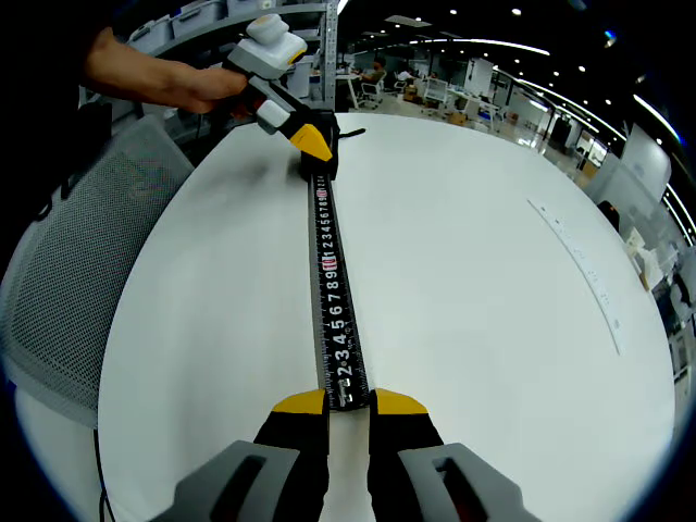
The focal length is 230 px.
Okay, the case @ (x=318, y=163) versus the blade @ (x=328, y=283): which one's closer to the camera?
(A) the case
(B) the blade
(B)

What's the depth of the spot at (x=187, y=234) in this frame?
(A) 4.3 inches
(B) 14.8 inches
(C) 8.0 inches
(C)

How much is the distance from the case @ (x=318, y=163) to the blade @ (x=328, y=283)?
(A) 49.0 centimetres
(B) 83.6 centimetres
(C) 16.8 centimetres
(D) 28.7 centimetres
(C)

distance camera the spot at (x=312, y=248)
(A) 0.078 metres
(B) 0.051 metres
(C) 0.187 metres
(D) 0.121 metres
(C)

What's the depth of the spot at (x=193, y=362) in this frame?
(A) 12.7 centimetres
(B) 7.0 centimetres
(A)

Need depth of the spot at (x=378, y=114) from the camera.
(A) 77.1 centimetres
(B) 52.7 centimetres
(B)

